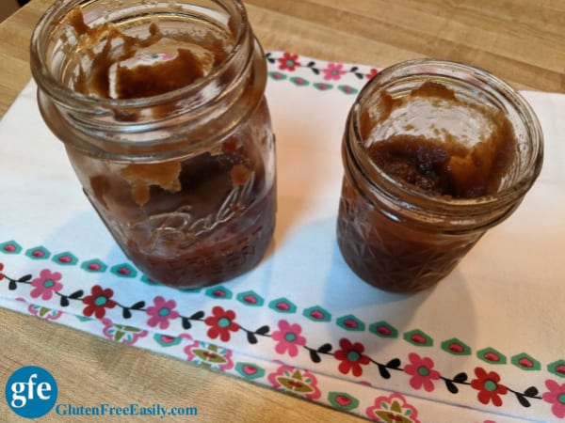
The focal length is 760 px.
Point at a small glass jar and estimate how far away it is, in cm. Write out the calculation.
Position in the image: (431, 170)
Endpoints: (365, 281), (486, 72)
Apparent span = sqrt((486 - 365)**2 + (281 - 72)**2) = 241 px
Physical span ~ 9.4 cm
Distance = focal length * physical span / apparent span = 760 * 9.4 / 241 = 29.6 cm
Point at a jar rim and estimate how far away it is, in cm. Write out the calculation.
Position in the image: (417, 194)
Endpoints: (349, 113), (540, 165)
Apparent span = sqrt((540 - 349)**2 + (165 - 113)**2) = 198 px
Physical span ~ 6.9 cm
Distance = focal length * physical span / apparent span = 760 * 6.9 / 198 = 26.5 cm
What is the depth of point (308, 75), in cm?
37.6
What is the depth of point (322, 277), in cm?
31.1
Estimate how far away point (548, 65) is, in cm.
38.6
